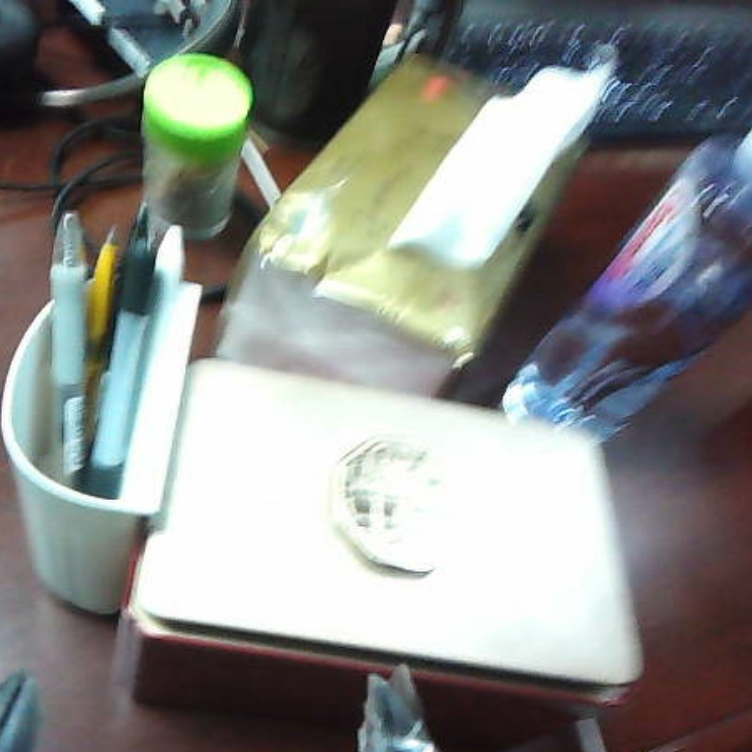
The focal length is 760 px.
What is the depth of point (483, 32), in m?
0.569
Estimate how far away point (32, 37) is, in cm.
42.3
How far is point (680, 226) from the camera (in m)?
0.286
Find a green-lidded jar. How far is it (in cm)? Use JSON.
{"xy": [198, 96], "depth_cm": 36.3}
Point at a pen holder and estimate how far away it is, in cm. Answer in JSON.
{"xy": [82, 535], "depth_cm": 23.6}
